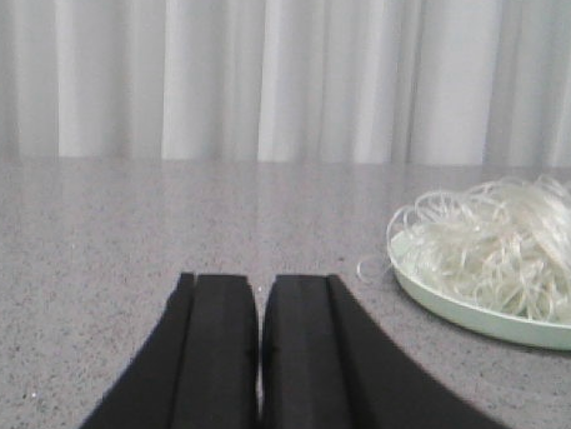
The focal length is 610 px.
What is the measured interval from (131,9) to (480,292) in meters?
0.581

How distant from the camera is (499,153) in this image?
0.850 metres

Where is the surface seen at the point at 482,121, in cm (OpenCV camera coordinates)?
(26.0, -12.2, 81.4)

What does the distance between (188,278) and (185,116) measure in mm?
694

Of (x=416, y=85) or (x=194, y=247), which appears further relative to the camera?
(x=416, y=85)

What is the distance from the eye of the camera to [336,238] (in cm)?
53.3

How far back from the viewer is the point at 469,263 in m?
0.358

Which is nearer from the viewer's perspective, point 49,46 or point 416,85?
point 49,46

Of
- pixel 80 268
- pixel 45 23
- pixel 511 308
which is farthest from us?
pixel 45 23

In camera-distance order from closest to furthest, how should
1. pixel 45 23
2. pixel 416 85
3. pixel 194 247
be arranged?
pixel 194 247 → pixel 45 23 → pixel 416 85

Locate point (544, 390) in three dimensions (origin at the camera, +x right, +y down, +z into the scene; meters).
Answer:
(0.132, 0.090, 0.329)

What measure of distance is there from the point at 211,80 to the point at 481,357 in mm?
540

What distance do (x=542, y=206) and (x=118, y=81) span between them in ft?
1.882

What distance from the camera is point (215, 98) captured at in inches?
31.33

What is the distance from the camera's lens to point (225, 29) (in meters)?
0.770

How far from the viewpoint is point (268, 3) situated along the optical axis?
747 millimetres

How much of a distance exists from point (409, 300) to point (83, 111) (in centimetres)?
52.6

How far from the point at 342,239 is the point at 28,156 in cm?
46.4

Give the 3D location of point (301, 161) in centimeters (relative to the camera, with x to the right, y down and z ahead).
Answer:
(2.2, -7.0, 81.8)

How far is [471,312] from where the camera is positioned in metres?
0.366

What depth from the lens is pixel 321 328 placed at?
0.100 meters

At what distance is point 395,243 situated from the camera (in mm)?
466

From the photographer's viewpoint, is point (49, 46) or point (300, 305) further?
point (49, 46)
